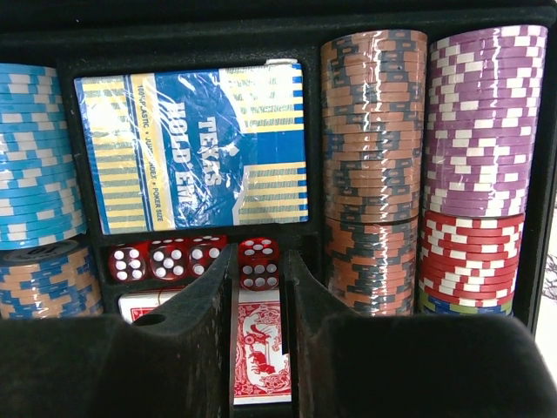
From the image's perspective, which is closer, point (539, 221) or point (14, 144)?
point (14, 144)

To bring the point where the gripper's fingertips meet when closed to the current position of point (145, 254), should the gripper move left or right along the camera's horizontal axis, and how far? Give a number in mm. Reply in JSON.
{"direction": "left", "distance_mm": 55}

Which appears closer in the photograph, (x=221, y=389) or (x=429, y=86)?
(x=221, y=389)

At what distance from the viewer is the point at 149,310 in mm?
161

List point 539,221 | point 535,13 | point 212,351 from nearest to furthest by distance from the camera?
point 212,351, point 535,13, point 539,221

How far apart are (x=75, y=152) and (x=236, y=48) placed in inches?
3.13

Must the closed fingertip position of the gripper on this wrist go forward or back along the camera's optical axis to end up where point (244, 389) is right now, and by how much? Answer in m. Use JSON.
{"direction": "forward", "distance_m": 0.025}

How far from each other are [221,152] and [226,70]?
32mm

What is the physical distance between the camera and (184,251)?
153 millimetres

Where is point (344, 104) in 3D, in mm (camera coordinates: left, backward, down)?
(-23, -124, -39)

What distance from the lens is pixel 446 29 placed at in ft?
0.40

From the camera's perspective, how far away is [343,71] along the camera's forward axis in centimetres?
12.1

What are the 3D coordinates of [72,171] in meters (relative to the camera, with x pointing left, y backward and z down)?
(0.087, -0.142, -0.017)

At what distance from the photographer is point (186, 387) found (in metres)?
0.06

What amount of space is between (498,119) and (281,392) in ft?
0.52

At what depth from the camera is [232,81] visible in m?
0.13

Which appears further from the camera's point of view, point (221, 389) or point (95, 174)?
point (95, 174)

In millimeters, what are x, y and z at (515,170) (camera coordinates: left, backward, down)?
(-87, -126, -15)

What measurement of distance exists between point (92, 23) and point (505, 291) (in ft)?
0.62

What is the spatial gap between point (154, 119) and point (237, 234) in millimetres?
59

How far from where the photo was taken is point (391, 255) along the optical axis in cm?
13.3

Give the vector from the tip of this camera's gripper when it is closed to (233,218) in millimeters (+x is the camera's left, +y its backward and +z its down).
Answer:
(15, 1, -17)

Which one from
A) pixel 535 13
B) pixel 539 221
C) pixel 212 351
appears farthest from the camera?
pixel 539 221

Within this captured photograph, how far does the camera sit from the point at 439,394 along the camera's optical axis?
0.03m

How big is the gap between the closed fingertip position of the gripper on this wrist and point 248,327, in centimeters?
4.1

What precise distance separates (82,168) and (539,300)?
0.21 meters

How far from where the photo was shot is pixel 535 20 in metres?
0.12
